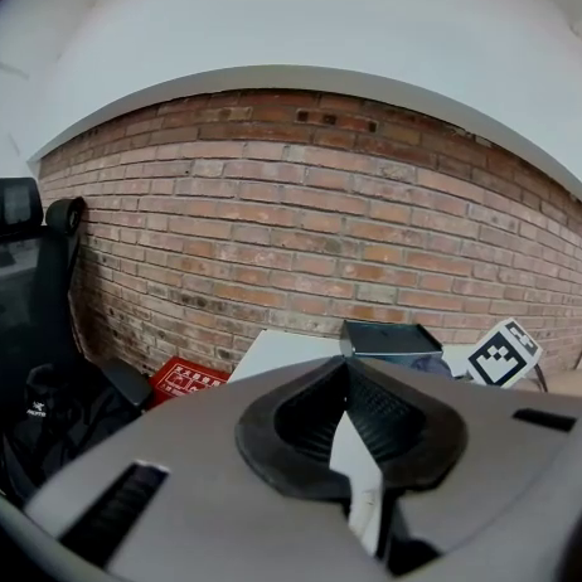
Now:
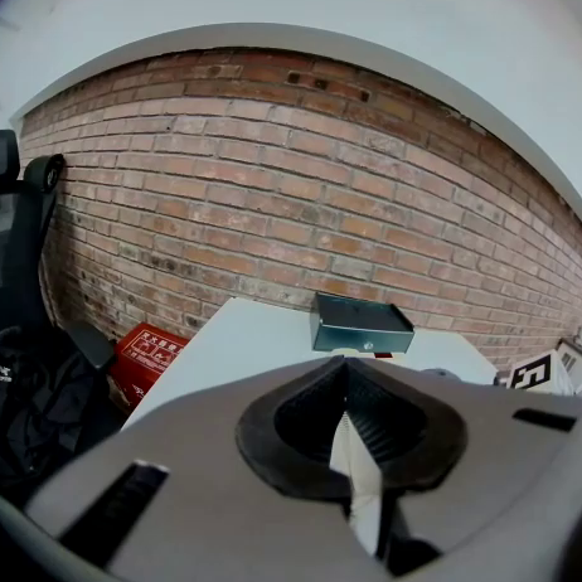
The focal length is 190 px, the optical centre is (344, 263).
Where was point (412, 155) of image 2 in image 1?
[424, 178]
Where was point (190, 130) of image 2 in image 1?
[209, 173]
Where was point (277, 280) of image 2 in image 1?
[306, 310]
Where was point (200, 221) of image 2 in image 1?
[228, 259]
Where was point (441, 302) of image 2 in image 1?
[466, 317]
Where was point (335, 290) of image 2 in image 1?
[363, 316]
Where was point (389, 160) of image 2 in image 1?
[403, 186]
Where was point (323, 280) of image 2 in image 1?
[350, 307]
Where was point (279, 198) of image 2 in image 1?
[301, 233]
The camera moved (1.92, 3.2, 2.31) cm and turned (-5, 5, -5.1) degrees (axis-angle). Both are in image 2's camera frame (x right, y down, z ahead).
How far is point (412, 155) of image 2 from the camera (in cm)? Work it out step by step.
In image 1: (424, 178)
Lens distortion: too large to triangulate
Depth ≈ 46.6 cm
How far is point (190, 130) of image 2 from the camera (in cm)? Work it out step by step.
In image 1: (209, 173)
Lens distortion: too large to triangulate
Depth ≈ 37.6 cm
